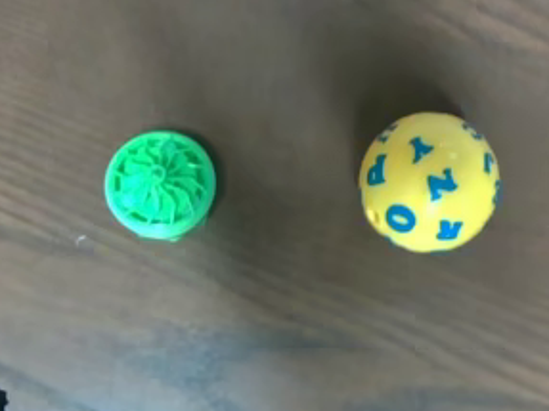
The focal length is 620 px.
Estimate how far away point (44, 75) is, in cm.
32.6
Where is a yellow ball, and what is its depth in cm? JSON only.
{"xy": [431, 174], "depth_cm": 26.5}
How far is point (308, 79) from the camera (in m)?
0.339
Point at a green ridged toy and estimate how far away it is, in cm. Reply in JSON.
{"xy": [159, 173], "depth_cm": 29.2}
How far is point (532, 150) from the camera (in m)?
0.342
